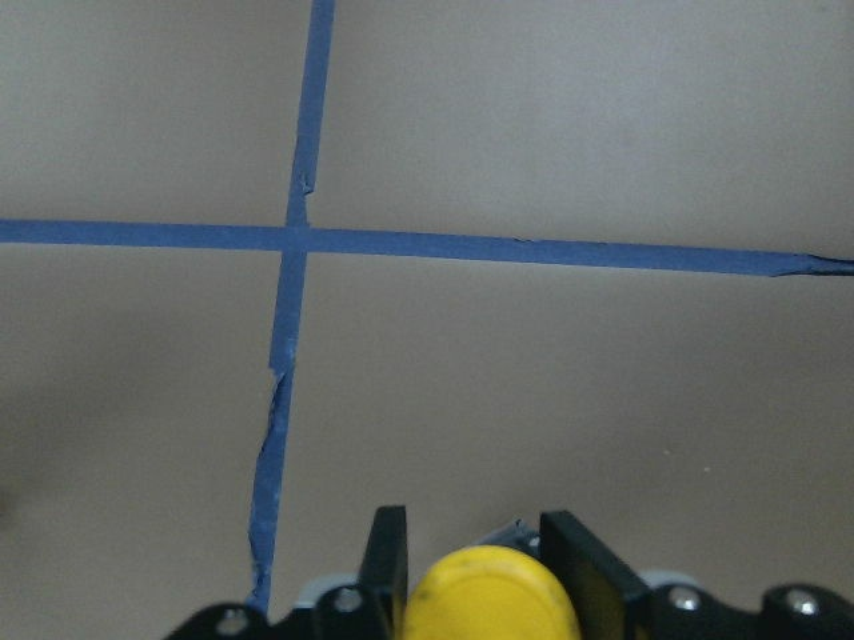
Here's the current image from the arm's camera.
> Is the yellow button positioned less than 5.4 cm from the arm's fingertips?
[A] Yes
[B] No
[A] Yes
